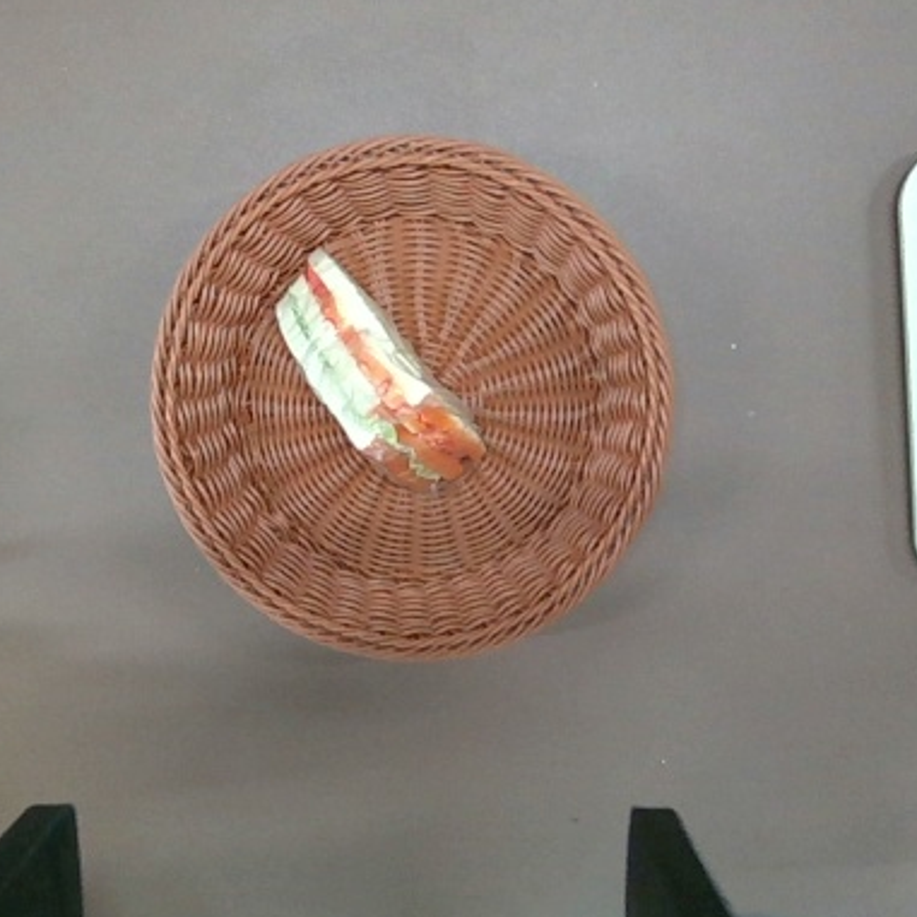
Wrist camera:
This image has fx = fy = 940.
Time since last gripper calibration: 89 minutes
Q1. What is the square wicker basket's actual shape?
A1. Round

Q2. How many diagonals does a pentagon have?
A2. A pentagon has five diagonals.

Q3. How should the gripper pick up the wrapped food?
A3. Grip it gently across its narrow side so it doesn't get squashed.

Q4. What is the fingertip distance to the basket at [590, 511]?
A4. The fingertips are 16.1 in from the basket at [590, 511].

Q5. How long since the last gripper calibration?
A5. 89 minutes

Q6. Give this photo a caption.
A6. A packaged snack lies in a woven brown basket on a grey surface.

